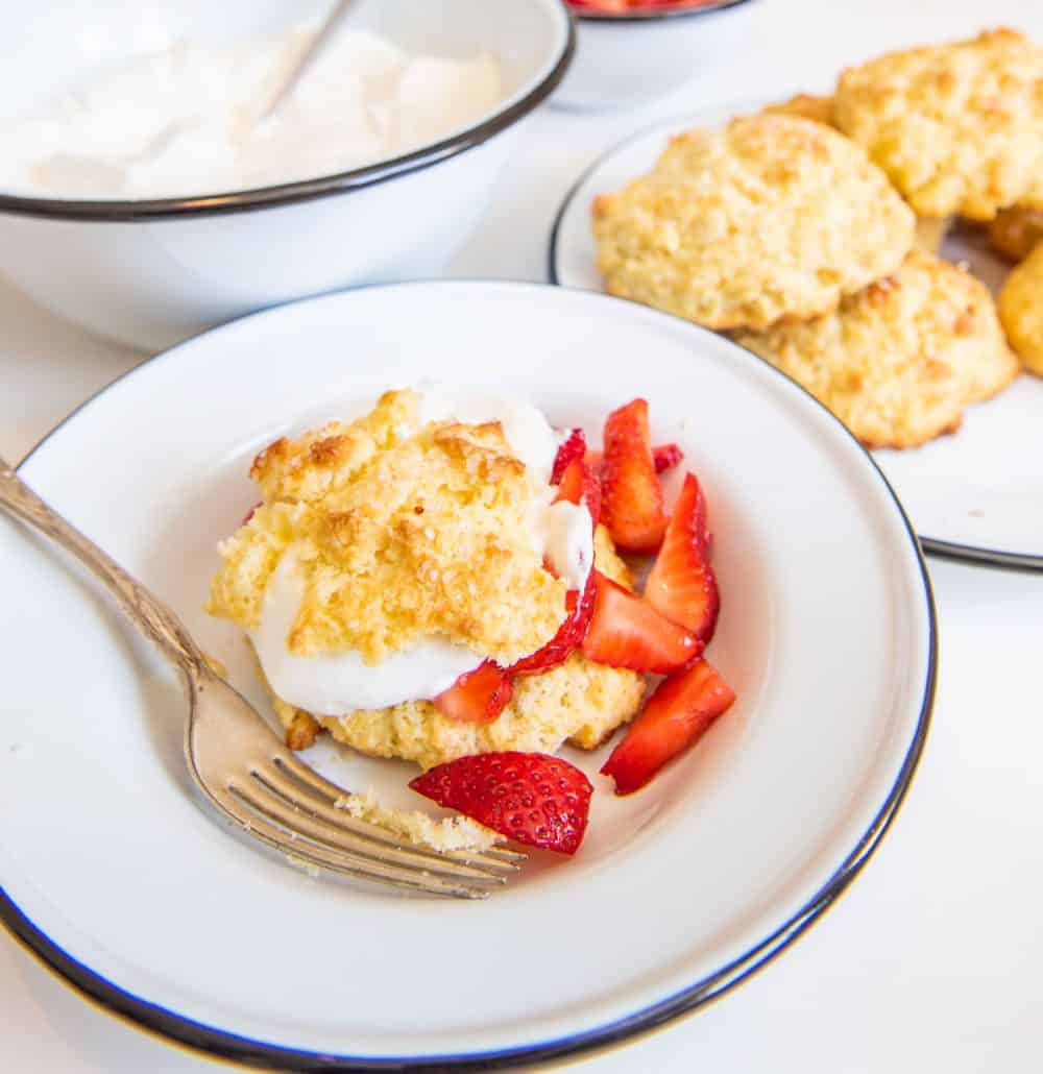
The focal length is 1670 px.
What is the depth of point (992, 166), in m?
0.489
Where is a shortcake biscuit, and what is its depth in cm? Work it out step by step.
Location: (519, 723)
Endpoints: (291, 746), (639, 675)
Apparent span = sqrt((639 - 291)^2 + (746 - 675)^2) = 355 px
Real span ≈ 8.0 cm
Distance = focal length * real span / apparent span = 1670 * 8.0 / 355 = 37.6 cm
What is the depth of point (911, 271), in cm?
48.6
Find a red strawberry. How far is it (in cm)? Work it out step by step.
Location: (514, 797)
Endpoints: (418, 776), (587, 812)
Apparent span = sqrt((587 - 418)^2 + (812 - 776)^2) = 173 px
Real span ≈ 3.7 cm
Distance = focal length * real span / apparent span = 1670 * 3.7 / 173 = 35.7 cm
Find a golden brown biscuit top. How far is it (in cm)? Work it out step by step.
Location: (395, 539)
Endpoints: (247, 523), (540, 556)
Apparent span = sqrt((540 - 247)^2 + (556 - 523)^2) = 295 px
Real span ≈ 6.6 cm
Distance = focal length * real span / apparent span = 1670 * 6.6 / 295 = 37.4 cm
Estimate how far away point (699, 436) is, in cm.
41.8
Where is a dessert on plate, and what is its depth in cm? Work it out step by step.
Location: (478, 601)
Endpoints: (238, 532), (731, 694)
Apparent span = sqrt((731 - 238)^2 + (694 - 532)^2) = 519 px
Real span ≈ 11.7 cm
Distance = focal length * real span / apparent span = 1670 * 11.7 / 519 = 37.6 cm
